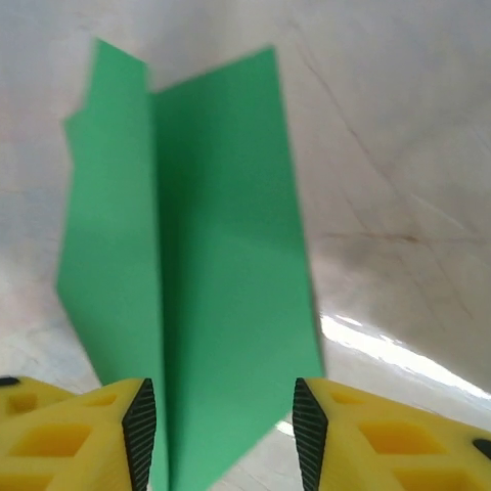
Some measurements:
> Distance from the end of the fingers to the paper near (x=234, y=321), please. I need it in millimetres.
44 mm
